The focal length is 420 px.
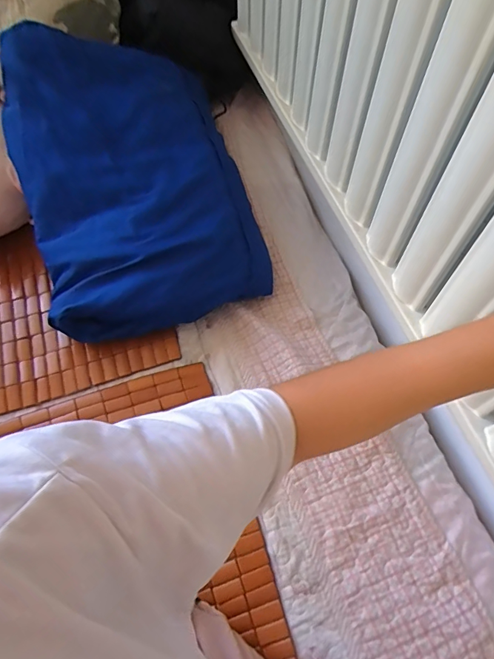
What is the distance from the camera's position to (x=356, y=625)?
53.4 cm

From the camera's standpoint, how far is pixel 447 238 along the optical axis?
19.12 inches

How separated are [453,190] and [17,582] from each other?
499mm

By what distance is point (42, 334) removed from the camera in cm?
76.5

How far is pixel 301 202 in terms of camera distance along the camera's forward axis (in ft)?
3.088

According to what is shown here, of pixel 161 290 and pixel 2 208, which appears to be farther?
pixel 2 208

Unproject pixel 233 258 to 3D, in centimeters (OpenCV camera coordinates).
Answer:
(-2.3, -12.2, 72.3)

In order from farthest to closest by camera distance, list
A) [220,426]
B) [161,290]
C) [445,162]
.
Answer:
1. [161,290]
2. [445,162]
3. [220,426]

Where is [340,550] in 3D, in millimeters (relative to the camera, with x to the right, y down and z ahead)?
(133, 314, 578)

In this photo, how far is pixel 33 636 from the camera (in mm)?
165

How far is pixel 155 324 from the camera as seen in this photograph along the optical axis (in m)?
0.730

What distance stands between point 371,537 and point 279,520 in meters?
0.133

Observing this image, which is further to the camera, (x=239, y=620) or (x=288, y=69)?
(x=288, y=69)

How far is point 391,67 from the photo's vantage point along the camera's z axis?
1.673ft

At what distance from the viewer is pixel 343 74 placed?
0.608m

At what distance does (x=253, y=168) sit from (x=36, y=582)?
91.8 centimetres

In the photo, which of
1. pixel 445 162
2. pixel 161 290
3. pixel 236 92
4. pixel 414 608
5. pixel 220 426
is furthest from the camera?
pixel 236 92

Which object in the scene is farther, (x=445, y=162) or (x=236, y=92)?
(x=236, y=92)

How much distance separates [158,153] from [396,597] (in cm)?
80.8

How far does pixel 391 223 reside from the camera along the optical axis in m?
0.594

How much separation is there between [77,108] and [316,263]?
1.733 ft

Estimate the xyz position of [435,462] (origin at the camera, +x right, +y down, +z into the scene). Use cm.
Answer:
(29.8, 20.9, 63.8)

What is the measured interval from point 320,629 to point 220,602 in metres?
0.138
